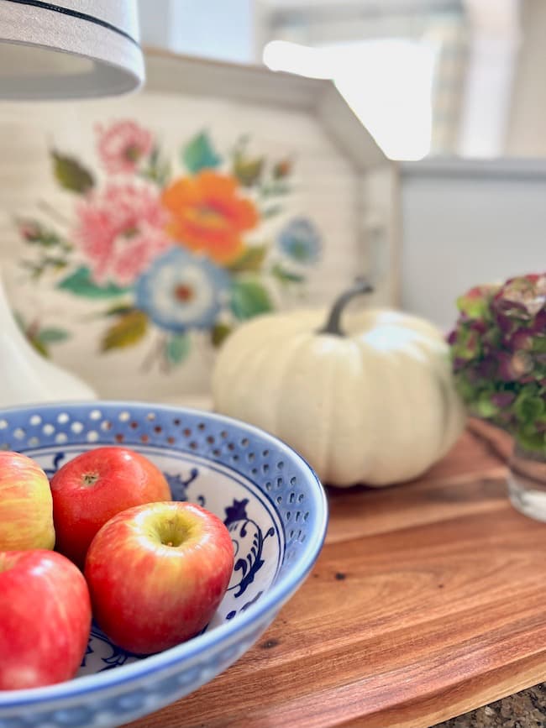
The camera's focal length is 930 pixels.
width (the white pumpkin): 167 millimetres
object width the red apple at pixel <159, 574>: 79 millimetres
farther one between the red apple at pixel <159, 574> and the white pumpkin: the white pumpkin
